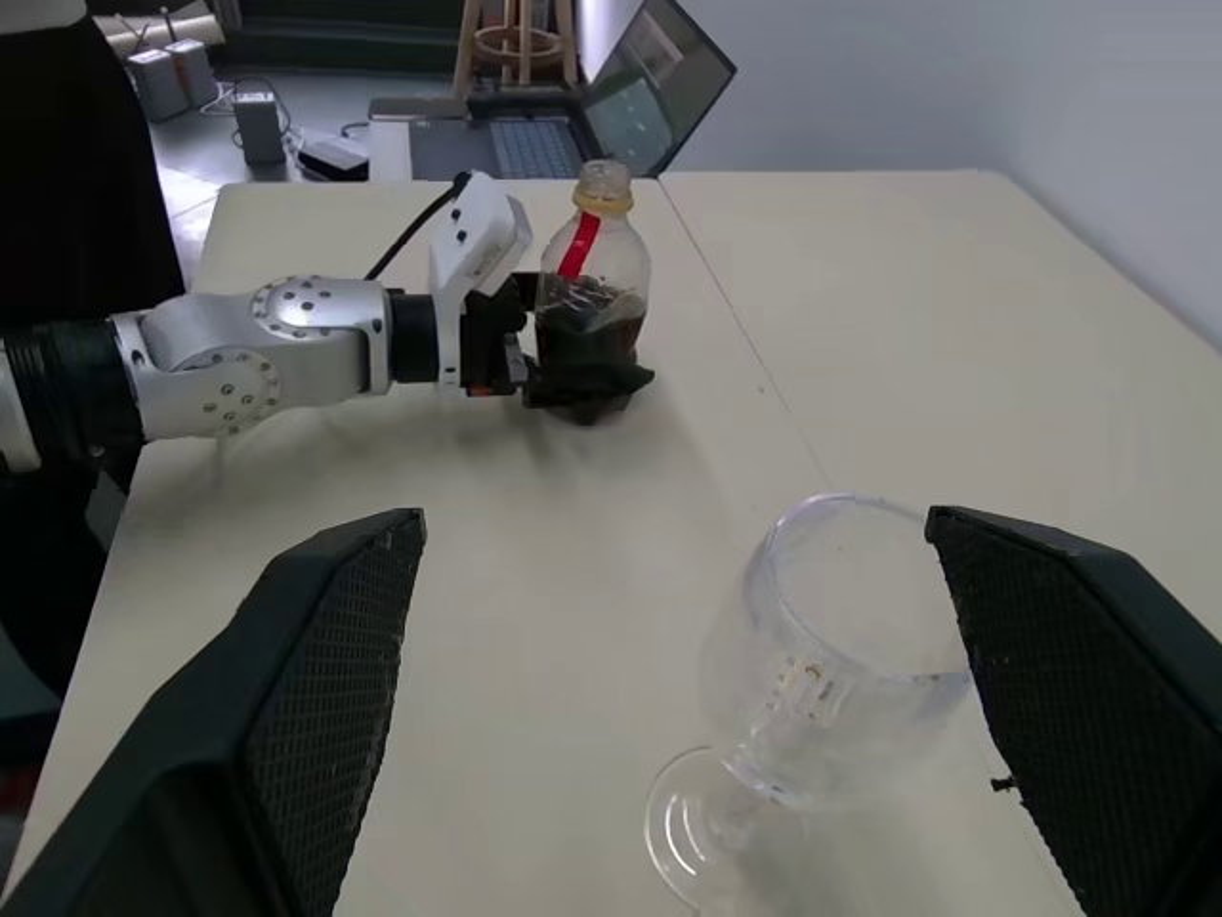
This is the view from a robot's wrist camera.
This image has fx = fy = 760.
the bottle @ [592, 306] width (real) - 6.1 centimetres.
dist the bottle @ [592, 306] to the red strip @ [587, 228] - 4.3 centimetres.
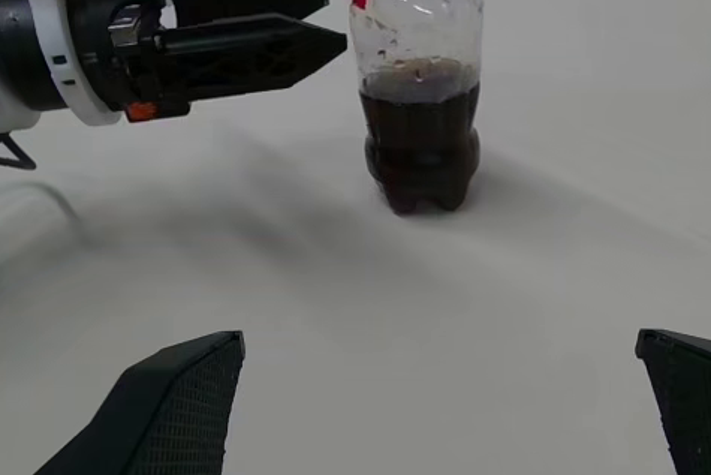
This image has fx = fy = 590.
the drink @ [421, 104] width (real) - 5.6 centimetres.
dist the bottle @ [416, 0] to the drink @ [421, 104] - 4.4 centimetres.
